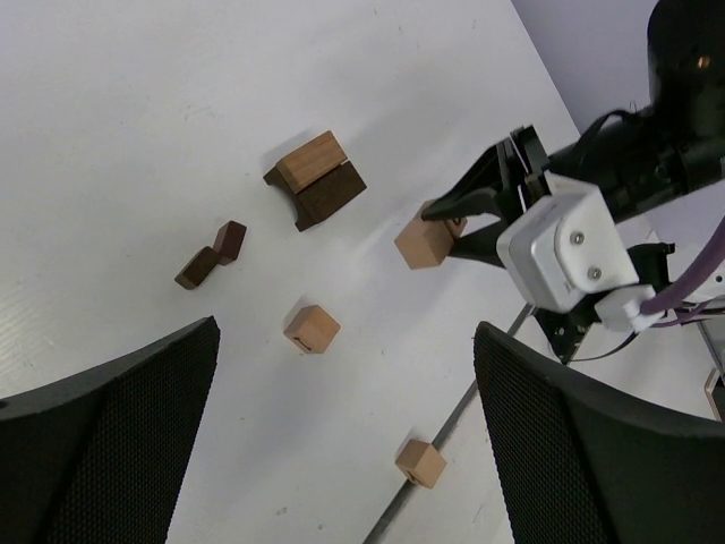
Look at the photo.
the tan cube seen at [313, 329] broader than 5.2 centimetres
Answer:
No
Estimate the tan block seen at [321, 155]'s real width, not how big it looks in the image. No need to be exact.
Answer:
3 centimetres
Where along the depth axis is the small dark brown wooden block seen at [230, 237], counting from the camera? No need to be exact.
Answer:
34 centimetres
